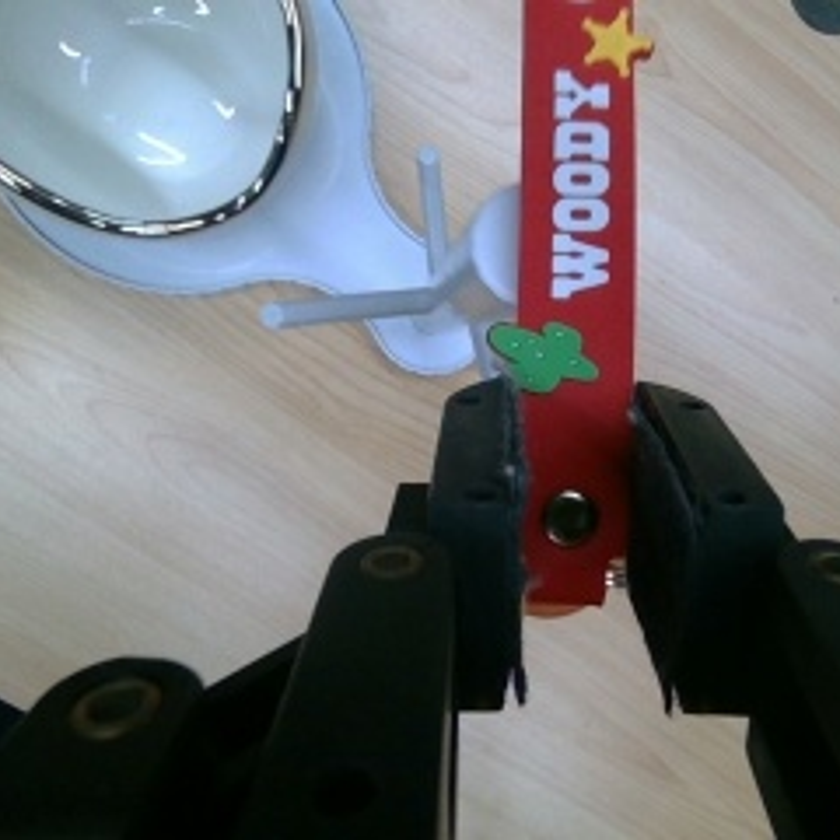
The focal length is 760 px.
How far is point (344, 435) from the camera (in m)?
0.36
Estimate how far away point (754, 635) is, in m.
0.08
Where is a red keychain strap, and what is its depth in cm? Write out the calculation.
Location: (565, 348)
Edge pixels: (521, 300), (636, 305)
Size in the image = √((636 − 521)² + (305 − 300)²) = 115 px
Actual size ≈ 1.5 cm
Distance = focal length × actual size ÷ size in the image = 760 × 1.5 ÷ 115 = 9.9 cm
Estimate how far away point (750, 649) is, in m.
0.08
